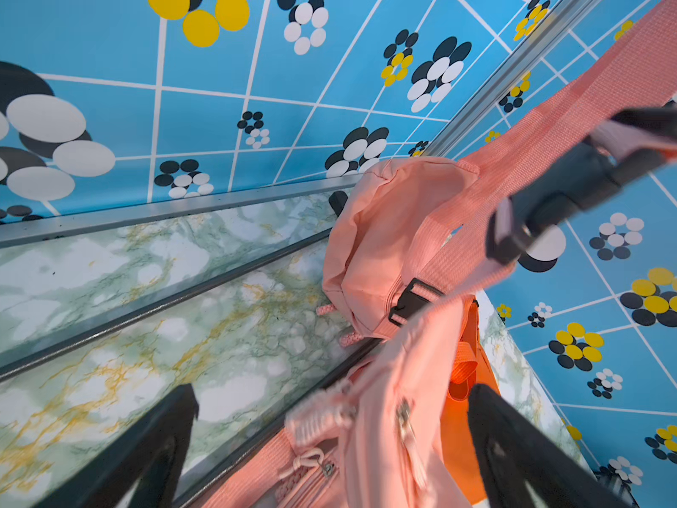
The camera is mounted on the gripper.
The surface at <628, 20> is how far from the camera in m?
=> 0.449 m
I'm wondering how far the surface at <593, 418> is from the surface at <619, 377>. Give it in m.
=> 0.109 m
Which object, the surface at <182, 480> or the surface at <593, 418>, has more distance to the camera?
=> The surface at <593, 418>
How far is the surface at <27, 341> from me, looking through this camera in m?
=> 0.283 m
